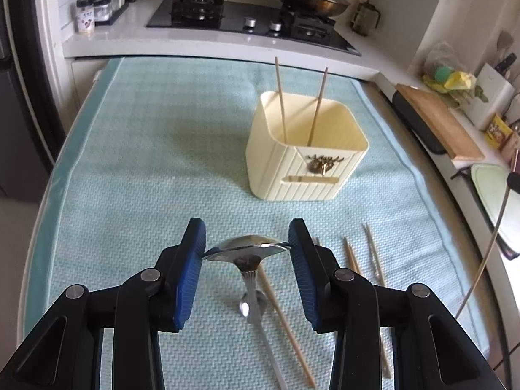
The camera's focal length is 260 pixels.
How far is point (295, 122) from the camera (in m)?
0.459
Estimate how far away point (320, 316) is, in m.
0.064
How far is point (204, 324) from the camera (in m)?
0.276
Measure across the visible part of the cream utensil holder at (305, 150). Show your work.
Actual size ≈ 18.2 cm
Edges: (299, 200), (315, 97)
Apparent size = √((315 - 299)² + (200 - 97)²) = 104 px
